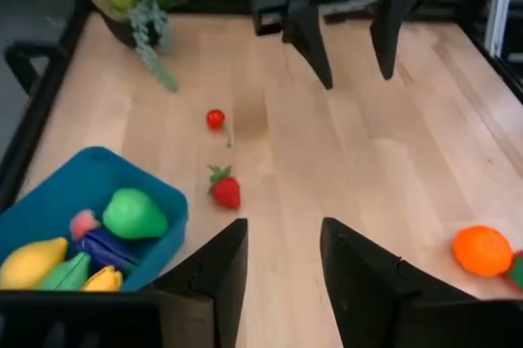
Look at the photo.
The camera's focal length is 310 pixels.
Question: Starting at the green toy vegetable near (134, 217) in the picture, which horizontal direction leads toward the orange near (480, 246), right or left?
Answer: right

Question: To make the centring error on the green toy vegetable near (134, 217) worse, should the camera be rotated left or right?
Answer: right

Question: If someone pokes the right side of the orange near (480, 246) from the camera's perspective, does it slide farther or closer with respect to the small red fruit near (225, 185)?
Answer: closer

